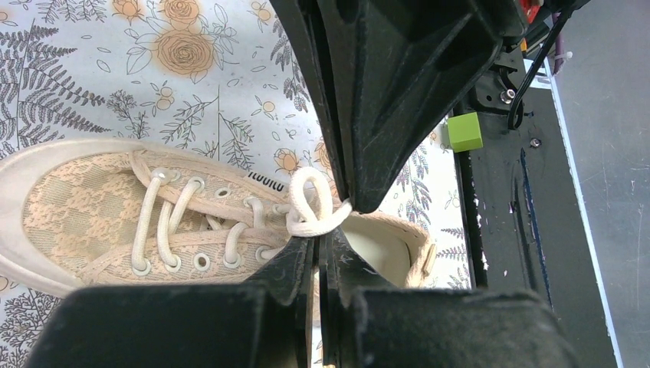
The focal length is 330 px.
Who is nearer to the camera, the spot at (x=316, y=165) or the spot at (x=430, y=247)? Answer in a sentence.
In this photo, of the spot at (x=316, y=165) and the spot at (x=430, y=247), the one closer to the camera is the spot at (x=430, y=247).
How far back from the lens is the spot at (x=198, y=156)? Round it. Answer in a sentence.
As far as I can tell, the spot at (x=198, y=156) is 20 cm from the camera.
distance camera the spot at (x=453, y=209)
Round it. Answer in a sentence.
The picture puts the spot at (x=453, y=209) at a depth of 28 cm.
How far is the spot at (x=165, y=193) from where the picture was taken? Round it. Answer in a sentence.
In camera coordinates, the spot at (x=165, y=193) has a depth of 17 cm.
